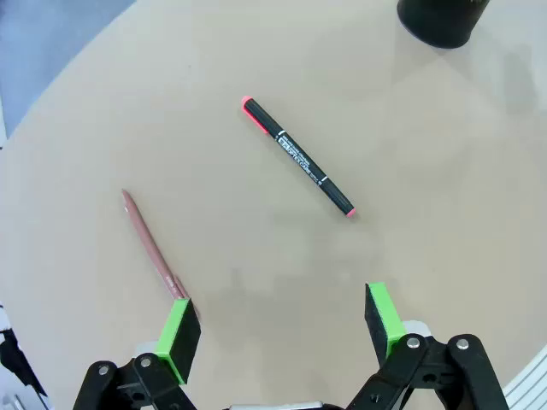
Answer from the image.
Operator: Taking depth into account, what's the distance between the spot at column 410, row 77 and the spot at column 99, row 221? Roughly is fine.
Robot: 34 centimeters
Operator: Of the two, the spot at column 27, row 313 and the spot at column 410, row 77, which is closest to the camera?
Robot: the spot at column 410, row 77
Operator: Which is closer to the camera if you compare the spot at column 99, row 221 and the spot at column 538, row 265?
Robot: the spot at column 538, row 265
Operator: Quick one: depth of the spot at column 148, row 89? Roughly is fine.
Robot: 29 centimeters
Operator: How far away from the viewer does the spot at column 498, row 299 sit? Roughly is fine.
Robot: 22 centimeters
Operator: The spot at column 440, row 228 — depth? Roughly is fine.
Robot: 23 centimeters
